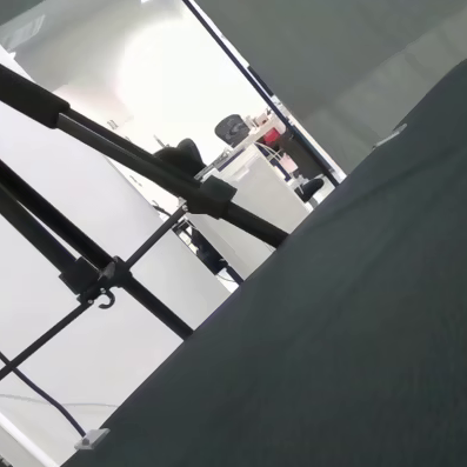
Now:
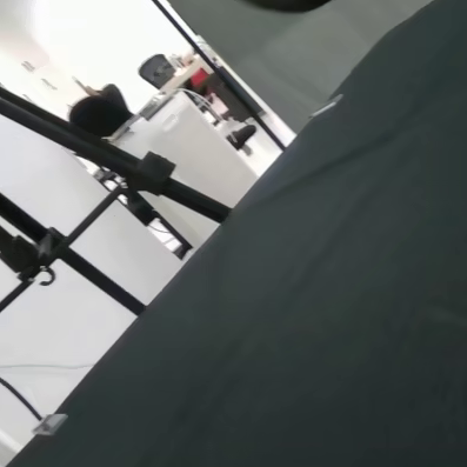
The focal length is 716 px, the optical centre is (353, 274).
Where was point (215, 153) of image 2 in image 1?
[283, 202]
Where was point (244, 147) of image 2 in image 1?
[310, 200]
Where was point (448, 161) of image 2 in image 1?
out of view
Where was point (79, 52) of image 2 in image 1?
[160, 112]
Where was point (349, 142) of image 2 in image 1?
[413, 160]
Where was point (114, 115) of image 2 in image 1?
[189, 166]
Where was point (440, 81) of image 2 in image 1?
out of view
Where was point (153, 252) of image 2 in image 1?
[217, 299]
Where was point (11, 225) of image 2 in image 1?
[75, 249]
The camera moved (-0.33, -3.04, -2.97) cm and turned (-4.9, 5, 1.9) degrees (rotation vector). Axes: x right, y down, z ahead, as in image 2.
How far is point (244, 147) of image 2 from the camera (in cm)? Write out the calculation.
In image 1: (310, 200)
Lens distortion: small
Without the rotation = (310, 200) rotated by (4.9, -5, -1.9) degrees = (242, 139)
Parallax in y = 139 - 147 = -8 px, too small to triangulate
Estimated depth ≈ 349.5 cm
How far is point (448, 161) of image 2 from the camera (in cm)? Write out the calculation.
In image 1: out of view, so can't triangulate
Estimated depth ≈ 41.1 cm
